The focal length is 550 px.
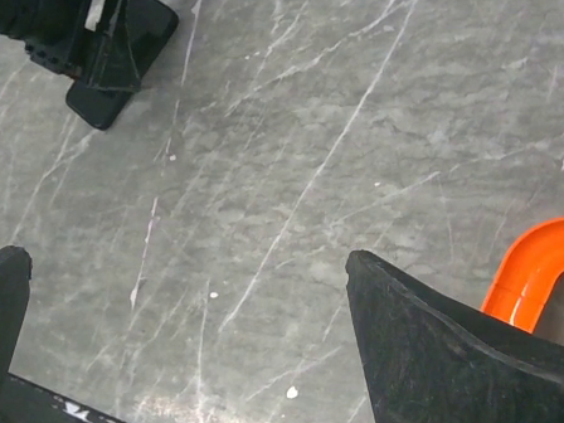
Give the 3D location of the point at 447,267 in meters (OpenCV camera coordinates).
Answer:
(0.120, 0.041, 0.427)

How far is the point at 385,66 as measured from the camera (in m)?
0.472

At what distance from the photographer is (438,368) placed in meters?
0.093

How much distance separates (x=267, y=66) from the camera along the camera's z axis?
0.513 m

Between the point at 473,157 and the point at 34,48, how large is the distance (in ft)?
1.296

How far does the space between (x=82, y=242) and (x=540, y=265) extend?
0.417 meters

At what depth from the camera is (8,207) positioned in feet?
1.993

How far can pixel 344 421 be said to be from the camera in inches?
17.06

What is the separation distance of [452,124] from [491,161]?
4.1 centimetres

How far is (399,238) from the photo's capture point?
0.443 metres

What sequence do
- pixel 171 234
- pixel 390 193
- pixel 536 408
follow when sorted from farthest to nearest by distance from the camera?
1. pixel 171 234
2. pixel 390 193
3. pixel 536 408

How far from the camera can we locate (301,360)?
453 millimetres

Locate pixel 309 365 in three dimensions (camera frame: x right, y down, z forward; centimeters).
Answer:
(2.0, 12.3, 45.0)

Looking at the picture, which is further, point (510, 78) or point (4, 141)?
point (4, 141)

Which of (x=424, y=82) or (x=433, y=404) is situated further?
(x=424, y=82)

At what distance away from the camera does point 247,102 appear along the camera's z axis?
1.686ft

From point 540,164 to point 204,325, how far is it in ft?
0.972

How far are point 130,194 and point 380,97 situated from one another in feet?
0.855

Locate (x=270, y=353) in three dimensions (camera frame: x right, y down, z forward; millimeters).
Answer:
(-12, 118, 463)

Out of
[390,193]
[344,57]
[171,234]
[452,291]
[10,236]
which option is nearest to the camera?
[452,291]

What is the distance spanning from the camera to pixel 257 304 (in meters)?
0.474

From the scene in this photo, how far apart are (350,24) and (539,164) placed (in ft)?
0.636

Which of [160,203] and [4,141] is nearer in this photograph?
[160,203]
